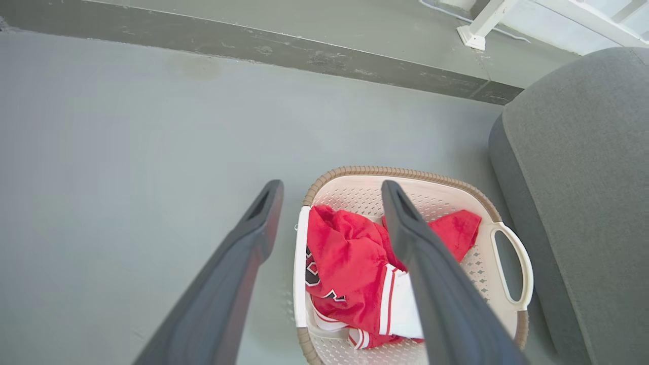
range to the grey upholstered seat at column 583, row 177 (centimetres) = 36.1
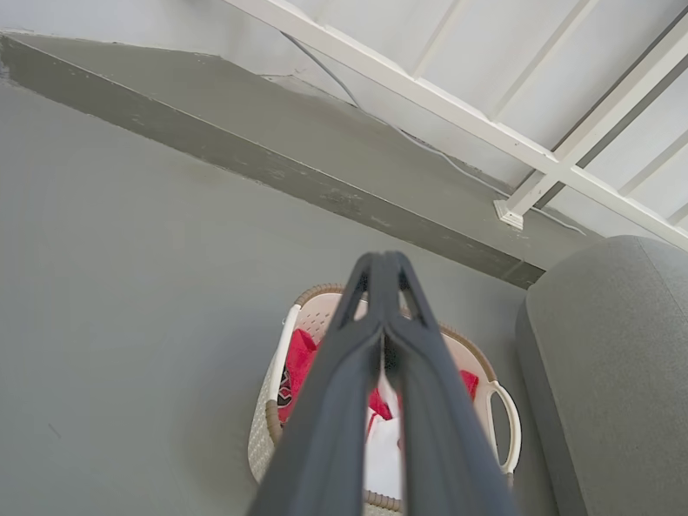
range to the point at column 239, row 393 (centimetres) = 53.6
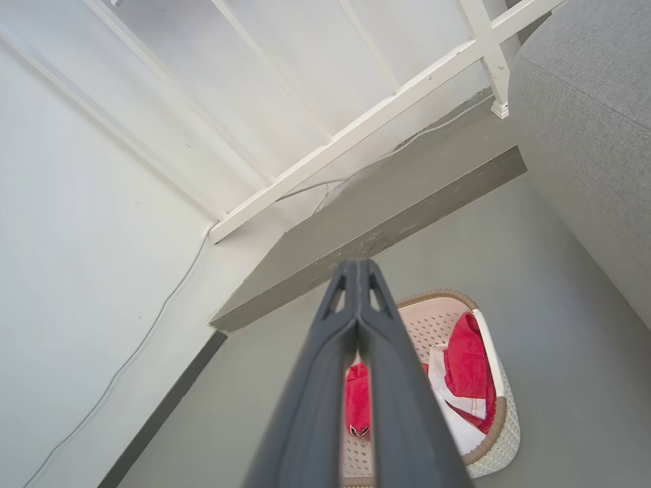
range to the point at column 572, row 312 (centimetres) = 45.1
